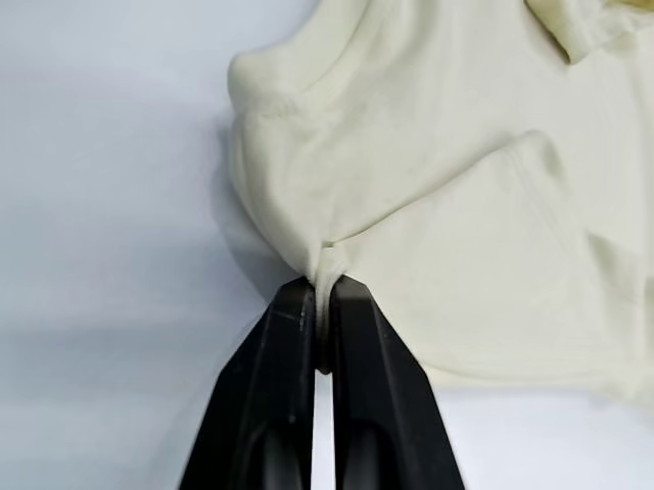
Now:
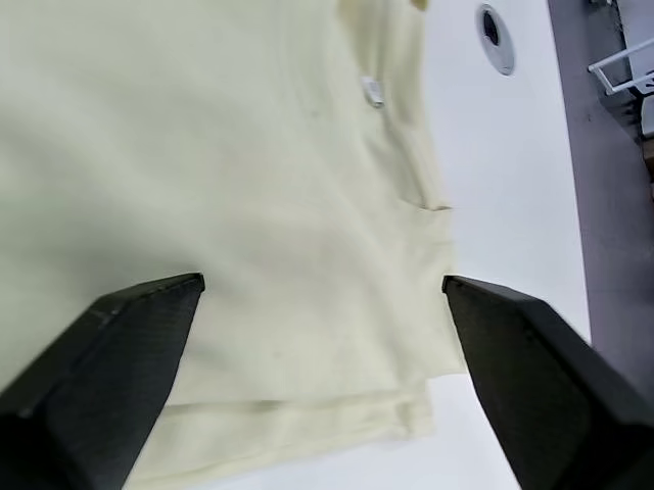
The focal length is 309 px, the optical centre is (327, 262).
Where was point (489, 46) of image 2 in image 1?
out of view
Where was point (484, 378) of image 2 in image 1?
on the gripper
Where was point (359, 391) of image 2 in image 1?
out of view
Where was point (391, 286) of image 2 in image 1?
out of view
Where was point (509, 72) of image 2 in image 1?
out of view
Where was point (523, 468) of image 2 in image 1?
on the gripper
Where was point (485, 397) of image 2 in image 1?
on the gripper
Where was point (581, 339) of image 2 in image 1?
on the gripper
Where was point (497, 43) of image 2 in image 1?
out of view
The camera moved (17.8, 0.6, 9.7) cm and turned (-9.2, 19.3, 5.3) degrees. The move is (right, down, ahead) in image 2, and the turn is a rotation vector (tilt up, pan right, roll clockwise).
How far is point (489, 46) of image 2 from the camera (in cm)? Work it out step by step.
Same point in image 1: out of view, so can't triangulate
Depth ≈ 27.9 cm
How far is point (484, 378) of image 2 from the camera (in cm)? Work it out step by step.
Same point in image 1: it moves with the camera, so can't triangulate
Depth ≈ 7.9 cm
